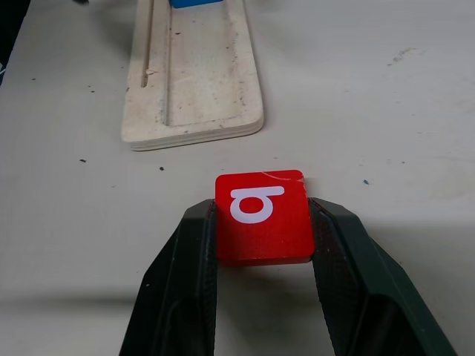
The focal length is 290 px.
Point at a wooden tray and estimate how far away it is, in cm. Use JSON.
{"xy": [194, 82], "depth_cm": 14.0}
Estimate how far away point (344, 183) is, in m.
0.106
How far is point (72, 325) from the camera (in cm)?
9.2
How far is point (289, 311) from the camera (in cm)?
8.8
